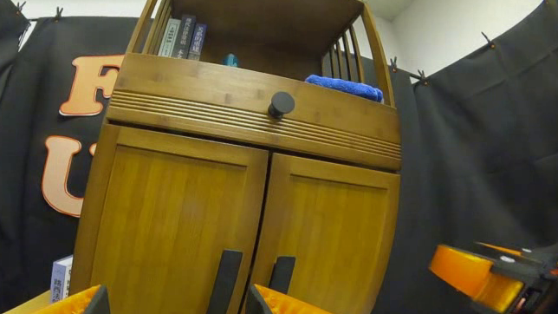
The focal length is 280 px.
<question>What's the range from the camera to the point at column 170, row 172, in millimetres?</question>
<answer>375mm.</answer>
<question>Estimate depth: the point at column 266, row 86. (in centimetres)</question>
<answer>I'd say 46.3cm.</answer>
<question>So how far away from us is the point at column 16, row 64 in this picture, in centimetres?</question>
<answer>69.6cm or so.</answer>
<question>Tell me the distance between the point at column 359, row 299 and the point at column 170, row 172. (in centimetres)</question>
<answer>The distance is about 42.2cm.</answer>
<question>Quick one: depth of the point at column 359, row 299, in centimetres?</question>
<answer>Depth: 43.7cm.</answer>
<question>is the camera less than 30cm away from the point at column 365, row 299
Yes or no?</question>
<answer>no</answer>
